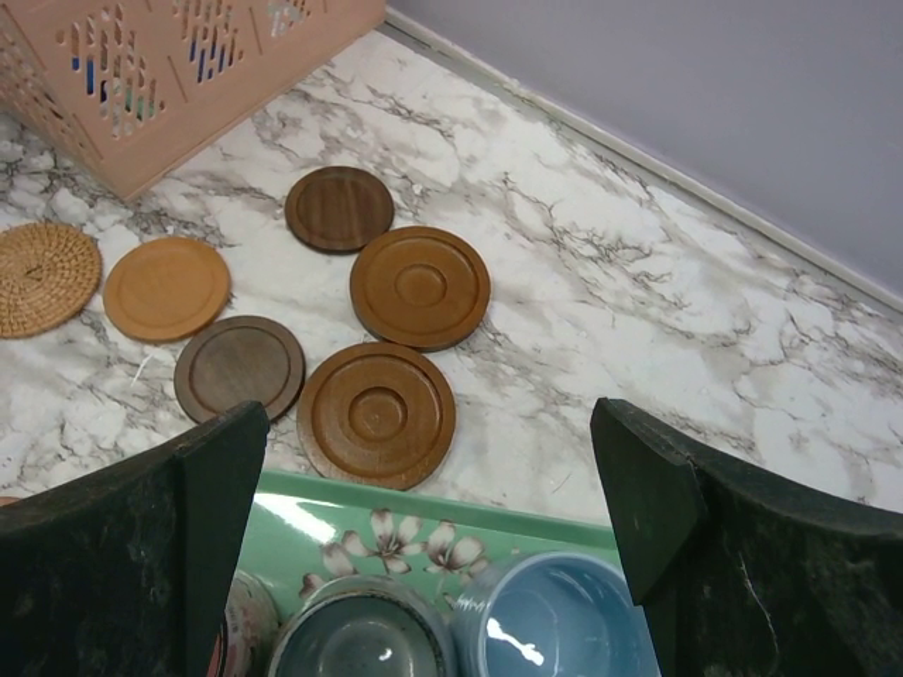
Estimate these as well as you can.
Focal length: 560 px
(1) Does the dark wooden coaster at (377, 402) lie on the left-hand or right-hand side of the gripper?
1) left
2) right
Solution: 1
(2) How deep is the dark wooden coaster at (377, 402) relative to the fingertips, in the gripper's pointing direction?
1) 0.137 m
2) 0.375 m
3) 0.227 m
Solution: 1
